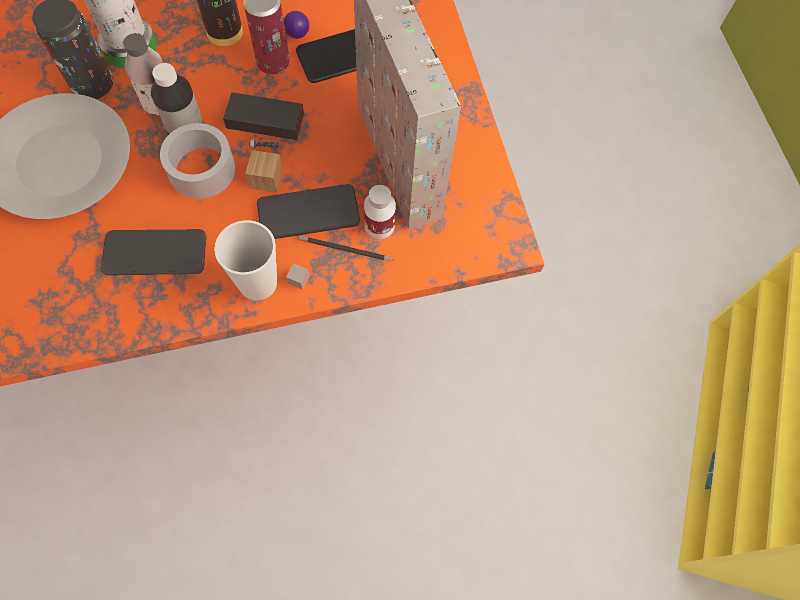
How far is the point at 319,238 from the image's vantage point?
1089mm

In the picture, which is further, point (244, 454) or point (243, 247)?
point (244, 454)

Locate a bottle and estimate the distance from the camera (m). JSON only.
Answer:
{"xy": [174, 98], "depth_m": 1.055}

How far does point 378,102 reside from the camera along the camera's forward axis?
3.358 feet

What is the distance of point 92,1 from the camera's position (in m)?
1.07

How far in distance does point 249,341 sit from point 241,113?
2.631 feet

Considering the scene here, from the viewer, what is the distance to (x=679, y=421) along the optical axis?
1784mm

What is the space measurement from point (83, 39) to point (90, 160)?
0.561ft

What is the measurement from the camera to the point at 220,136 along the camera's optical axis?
109.4 cm

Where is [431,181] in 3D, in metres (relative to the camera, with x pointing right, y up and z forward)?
(0.041, 0.156, 0.992)

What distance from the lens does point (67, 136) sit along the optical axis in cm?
113.8

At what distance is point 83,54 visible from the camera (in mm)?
1081

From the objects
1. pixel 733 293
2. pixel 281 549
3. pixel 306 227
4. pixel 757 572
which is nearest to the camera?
pixel 306 227

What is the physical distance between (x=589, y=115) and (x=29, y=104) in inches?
58.27

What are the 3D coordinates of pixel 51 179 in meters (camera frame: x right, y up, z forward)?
(-0.513, 0.177, 1.108)

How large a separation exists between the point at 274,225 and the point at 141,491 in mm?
899

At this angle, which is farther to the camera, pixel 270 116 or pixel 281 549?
pixel 281 549

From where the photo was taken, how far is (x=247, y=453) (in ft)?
5.66
